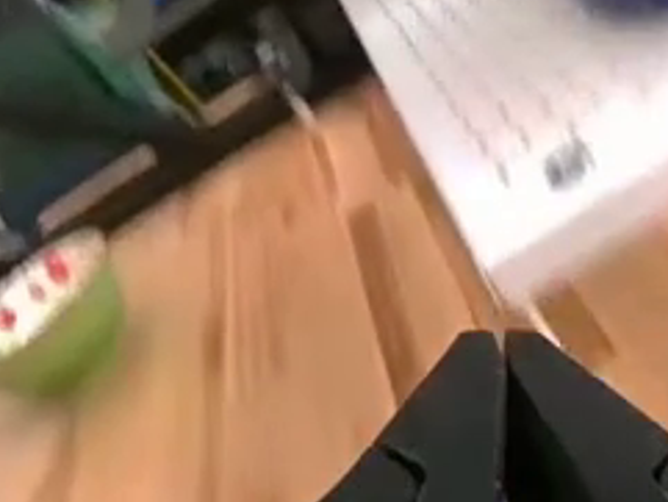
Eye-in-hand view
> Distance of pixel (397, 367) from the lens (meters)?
~0.394 m.
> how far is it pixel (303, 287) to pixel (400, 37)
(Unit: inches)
~9.7 in.
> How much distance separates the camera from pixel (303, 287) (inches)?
~19.9 in.
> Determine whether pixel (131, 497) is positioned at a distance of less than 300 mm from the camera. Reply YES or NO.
NO.
